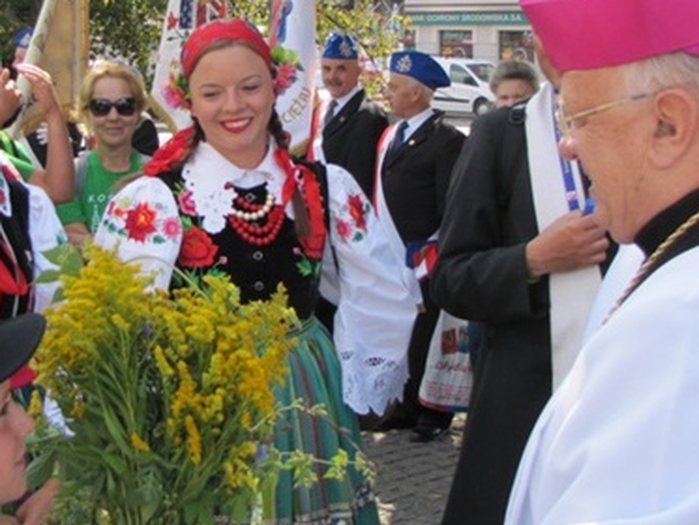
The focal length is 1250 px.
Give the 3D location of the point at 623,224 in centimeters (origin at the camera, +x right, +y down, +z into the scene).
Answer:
(42, -6, 196)

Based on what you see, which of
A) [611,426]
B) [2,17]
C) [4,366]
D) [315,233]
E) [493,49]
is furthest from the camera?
[493,49]

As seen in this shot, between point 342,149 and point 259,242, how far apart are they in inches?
175

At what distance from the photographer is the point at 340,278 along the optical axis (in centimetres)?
409

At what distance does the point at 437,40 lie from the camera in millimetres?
47148

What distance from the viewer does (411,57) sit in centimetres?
789

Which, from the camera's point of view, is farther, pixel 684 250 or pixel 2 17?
pixel 2 17

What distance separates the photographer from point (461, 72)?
32.4 metres

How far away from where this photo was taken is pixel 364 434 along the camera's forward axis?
7589 mm

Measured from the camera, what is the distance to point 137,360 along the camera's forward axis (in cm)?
220

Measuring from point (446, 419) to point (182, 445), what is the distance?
5.55 m

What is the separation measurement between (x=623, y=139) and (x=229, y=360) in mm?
750

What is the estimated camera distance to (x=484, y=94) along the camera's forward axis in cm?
3108

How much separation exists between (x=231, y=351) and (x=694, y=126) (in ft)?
2.78

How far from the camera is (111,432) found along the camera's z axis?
85.7 inches

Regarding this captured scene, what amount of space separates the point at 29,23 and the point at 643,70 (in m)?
15.0

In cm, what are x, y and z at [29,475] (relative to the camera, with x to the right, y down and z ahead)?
(-59, 39, 228)

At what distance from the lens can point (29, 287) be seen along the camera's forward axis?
354 cm

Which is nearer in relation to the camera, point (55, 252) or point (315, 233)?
point (55, 252)

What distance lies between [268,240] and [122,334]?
1.59 metres

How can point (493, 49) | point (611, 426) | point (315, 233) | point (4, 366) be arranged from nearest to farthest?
point (611, 426) < point (4, 366) < point (315, 233) < point (493, 49)

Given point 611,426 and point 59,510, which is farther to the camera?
point 59,510

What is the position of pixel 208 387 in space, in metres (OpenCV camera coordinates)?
(-0.24, 0.22, 2.17)
